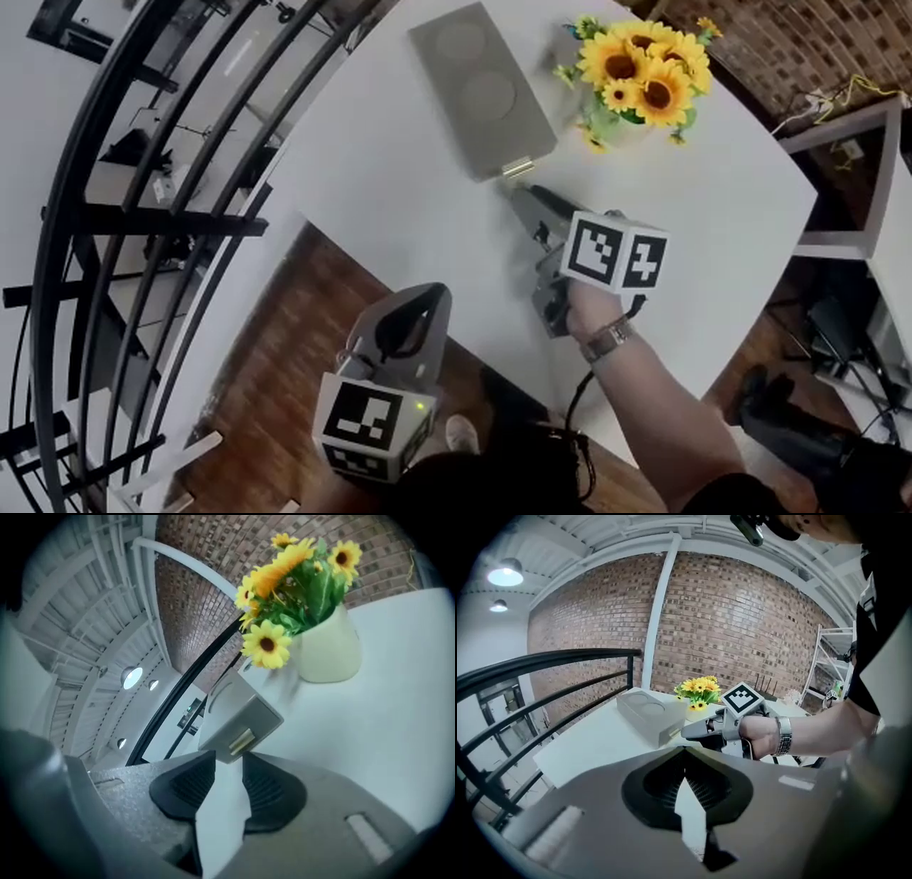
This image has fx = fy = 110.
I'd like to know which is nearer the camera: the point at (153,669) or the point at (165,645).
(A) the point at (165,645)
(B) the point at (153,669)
(A)
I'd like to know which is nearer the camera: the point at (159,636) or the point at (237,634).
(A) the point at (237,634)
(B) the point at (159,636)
(A)
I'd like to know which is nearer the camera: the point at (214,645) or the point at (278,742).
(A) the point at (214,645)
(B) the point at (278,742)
(B)
